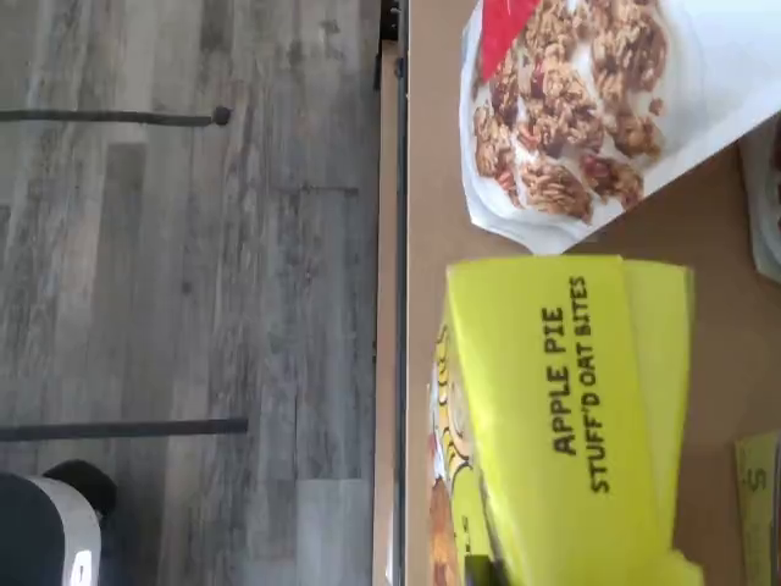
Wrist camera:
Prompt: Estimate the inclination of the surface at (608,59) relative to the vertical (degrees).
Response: 13 deg

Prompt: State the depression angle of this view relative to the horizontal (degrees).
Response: 73 deg

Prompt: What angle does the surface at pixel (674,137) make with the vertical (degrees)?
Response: 1 deg

